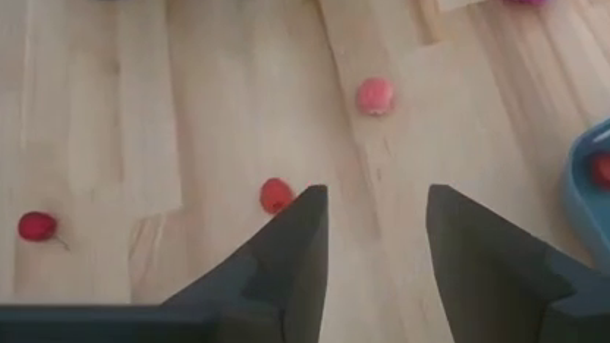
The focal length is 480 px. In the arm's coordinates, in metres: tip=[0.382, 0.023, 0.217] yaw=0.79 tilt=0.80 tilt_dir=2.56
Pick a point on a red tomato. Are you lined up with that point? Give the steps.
Red tomato: at (604, 161)
Where the gripper would land if it went straight down: (423, 284)
Offset right in the picture ≈ 0.122 m
Offset up in the picture ≈ 0.072 m
Picture right, in the arm's axes = (cos(yaw), sin(yaw)) = (cos(0.79), sin(0.79)) = (0.704, 0.710)
Picture up, in the arm's axes = (-sin(yaw), cos(yaw)) = (-0.710, 0.704)
Move = offset right × picture right + offset up × picture up = 0.122 × (0.704, 0.710) + 0.072 × (-0.710, 0.704) = (0.035, 0.137) m
New position = tip + move = (0.382, 0.023) + (0.035, 0.137) = (0.417, 0.160) m
Length of the move = √(0.035² + 0.137²) = 0.141 m
Lined up (within 0.02 m)? 0.141 ≥ 0.02, so no
